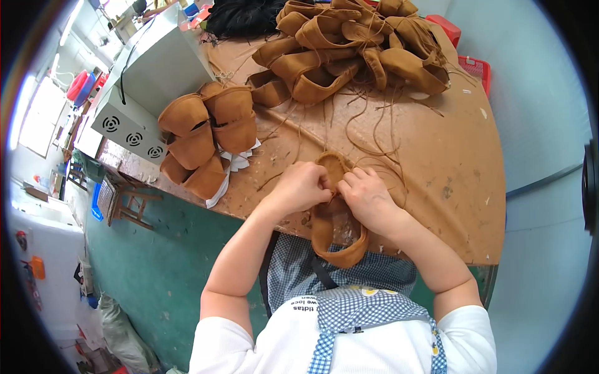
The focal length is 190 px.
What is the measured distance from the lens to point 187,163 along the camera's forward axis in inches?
12.81

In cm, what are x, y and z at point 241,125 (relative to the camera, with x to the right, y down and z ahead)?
(-12.4, -12.3, 35.0)

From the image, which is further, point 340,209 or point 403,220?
point 340,209

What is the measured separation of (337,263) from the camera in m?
0.306

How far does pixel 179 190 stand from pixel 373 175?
1.556ft

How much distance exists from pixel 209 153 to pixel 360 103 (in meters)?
0.375

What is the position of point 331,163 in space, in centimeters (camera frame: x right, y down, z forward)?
(5.6, -5.0, 38.9)

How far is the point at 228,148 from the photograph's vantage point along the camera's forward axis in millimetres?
372

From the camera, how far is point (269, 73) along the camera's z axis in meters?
0.431

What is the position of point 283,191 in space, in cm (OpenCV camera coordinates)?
(-3.1, 0.5, 29.4)

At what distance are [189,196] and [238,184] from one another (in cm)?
14.7

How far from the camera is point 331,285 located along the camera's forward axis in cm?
38.1

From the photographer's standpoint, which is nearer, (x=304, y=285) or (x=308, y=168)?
(x=308, y=168)

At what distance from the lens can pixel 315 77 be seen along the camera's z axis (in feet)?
1.516

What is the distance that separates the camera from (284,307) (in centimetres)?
25.6

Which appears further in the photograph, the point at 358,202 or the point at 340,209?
the point at 340,209

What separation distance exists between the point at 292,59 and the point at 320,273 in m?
0.502

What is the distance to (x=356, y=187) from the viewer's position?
0.309 metres

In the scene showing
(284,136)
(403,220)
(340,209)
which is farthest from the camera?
(284,136)

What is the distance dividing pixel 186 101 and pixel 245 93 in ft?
0.392

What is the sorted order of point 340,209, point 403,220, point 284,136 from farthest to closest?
point 284,136, point 340,209, point 403,220

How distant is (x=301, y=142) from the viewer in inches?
16.66

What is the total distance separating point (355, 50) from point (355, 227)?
43.5 centimetres
